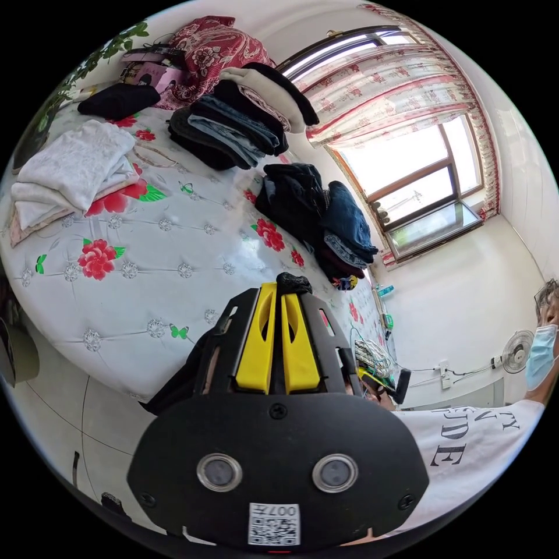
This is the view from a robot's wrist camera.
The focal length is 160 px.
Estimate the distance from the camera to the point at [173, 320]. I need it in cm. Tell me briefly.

Close to 27.0 centimeters.

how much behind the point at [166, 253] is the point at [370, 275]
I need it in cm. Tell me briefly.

Looks like 187.1 centimeters.

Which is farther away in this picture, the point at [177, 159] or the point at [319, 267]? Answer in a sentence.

It would be the point at [319, 267].

